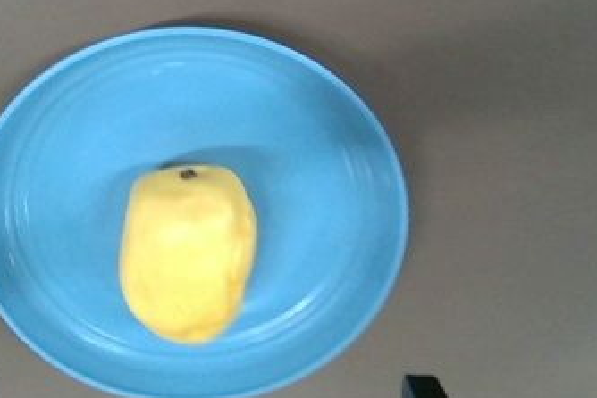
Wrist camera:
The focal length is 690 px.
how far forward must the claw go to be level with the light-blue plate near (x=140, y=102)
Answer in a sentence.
Only counting the approach direction, the light-blue plate near (x=140, y=102) is forward of the fingertip plane by 0.155 m.
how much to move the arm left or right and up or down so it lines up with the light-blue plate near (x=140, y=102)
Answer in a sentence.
To aim the arm at the light-blue plate near (x=140, y=102), jog it 0.037 m left and 0.058 m up.
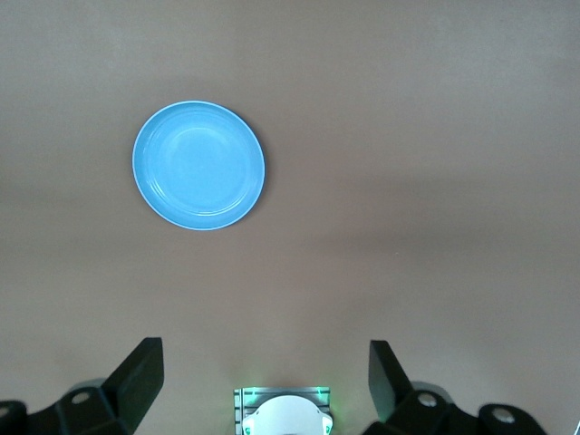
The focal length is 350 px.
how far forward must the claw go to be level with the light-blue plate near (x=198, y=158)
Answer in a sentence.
Only counting the approach direction, the light-blue plate near (x=198, y=158) is forward of the fingertip plane by 0.398 m.
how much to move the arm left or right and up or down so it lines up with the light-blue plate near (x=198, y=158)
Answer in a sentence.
To aim the arm at the light-blue plate near (x=198, y=158), jog it 0.132 m left and 0.109 m up.
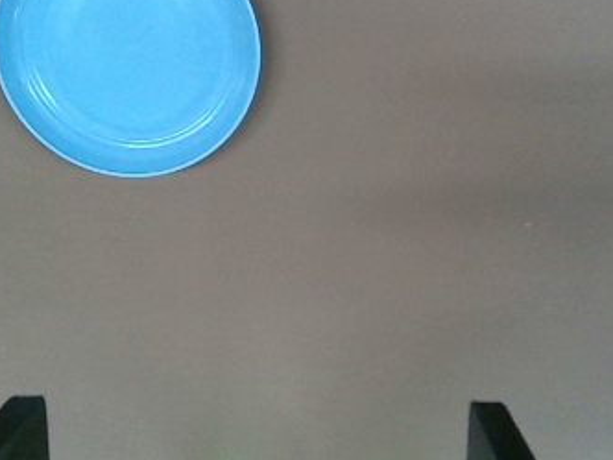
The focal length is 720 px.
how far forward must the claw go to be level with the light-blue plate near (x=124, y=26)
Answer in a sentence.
Only counting the approach direction, the light-blue plate near (x=124, y=26) is forward of the fingertip plane by 0.398 m.
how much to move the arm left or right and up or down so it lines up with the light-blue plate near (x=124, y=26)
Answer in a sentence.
To aim the arm at the light-blue plate near (x=124, y=26), jog it 0.128 m left and 0.112 m up.
